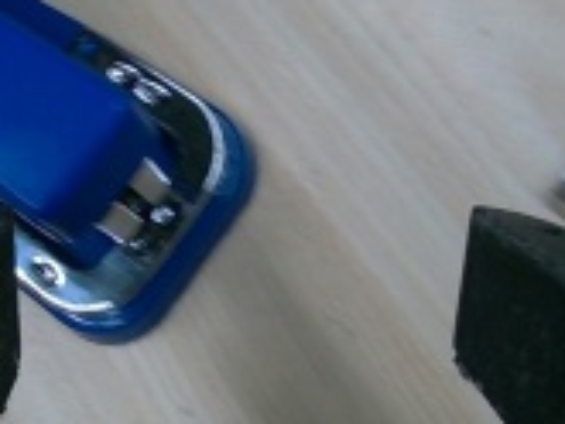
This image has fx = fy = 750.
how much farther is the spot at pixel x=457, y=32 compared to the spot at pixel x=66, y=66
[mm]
About 60 mm further away.
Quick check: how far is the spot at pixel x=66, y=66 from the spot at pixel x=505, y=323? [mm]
Around 72 mm.
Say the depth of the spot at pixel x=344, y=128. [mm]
Estimated at 168 mm.
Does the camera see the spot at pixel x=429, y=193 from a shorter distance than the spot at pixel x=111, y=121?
no
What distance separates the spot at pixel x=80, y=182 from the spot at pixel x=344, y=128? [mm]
Somewhere around 75 mm.
